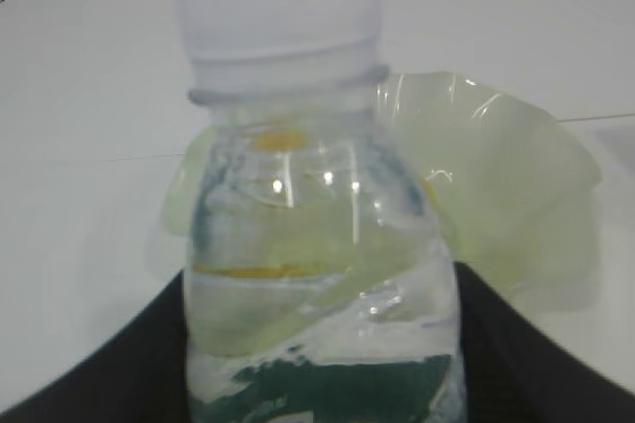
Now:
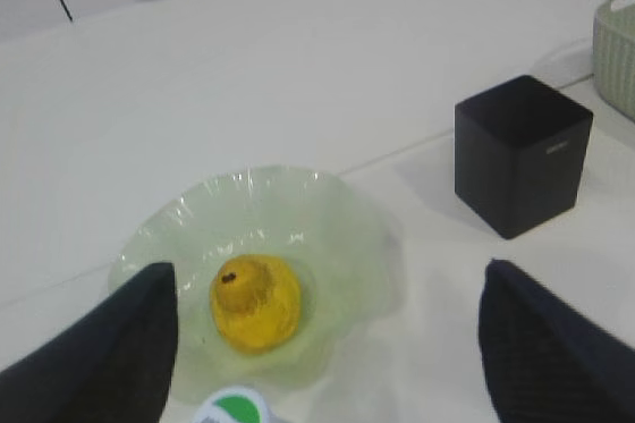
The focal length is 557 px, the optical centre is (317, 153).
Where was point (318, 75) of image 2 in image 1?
[502, 23]
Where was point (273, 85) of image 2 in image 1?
[443, 23]
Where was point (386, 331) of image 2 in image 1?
[556, 323]
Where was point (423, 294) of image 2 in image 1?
[625, 291]
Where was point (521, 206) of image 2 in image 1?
out of view
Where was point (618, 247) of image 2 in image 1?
out of view
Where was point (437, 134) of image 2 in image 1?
out of view
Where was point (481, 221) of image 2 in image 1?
out of view
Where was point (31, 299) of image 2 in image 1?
[104, 160]
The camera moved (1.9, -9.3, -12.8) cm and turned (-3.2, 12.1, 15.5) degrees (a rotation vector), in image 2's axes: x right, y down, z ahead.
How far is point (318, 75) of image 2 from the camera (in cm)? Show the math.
Match in image 1: (502, 23)
Lens distortion: small
Corrected for the turn = (502, 23) rotated by (3.2, -12.1, -15.5) degrees = (338, -33)
Shift in y = -33 - 75 = -108 px
Pixels from centre = -33 - 153 = -186 px
Depth = (focal length × move down - pixels from centre × move ahead) / shift = (557 × (-9.3) - (-186) × (-12.8)) / (-108) = (-5180.1 - 2380.8) / (-108) = -7560.9 / (-108) = 70.0 cm
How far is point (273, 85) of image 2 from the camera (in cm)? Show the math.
Match in image 1: (443, 23)
Lens distortion: small
Corrected for the turn = (443, 23) rotated by (3.2, -12.1, -15.5) degrees = (283, -21)
Shift in y = -21 - 85 = -106 px
Pixels from centre = -21 - 153 = -174 px
Depth = (focal length × move down - pixels from centre × move ahead) / shift = (557 × (-9.3) - (-174) × (-12.8)) / (-106) = (-5180.1 - 2227.2) / (-106) = -7407.3 / (-106) = 69.9 cm
